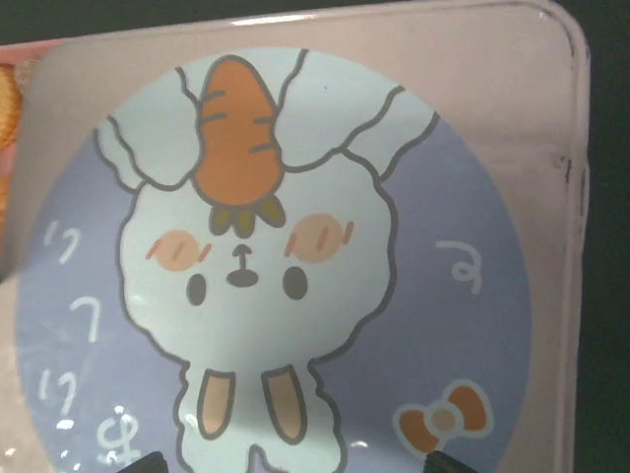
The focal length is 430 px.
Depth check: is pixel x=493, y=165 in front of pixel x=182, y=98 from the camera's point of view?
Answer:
Yep.
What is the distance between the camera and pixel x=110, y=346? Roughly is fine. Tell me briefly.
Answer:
It's about 5 in away.
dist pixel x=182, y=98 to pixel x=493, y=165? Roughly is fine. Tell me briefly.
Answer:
I get 4 in.
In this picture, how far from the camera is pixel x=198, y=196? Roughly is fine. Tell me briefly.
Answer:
Around 5 in.
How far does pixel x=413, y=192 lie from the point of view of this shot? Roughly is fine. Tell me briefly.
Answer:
About 5 in from the camera.
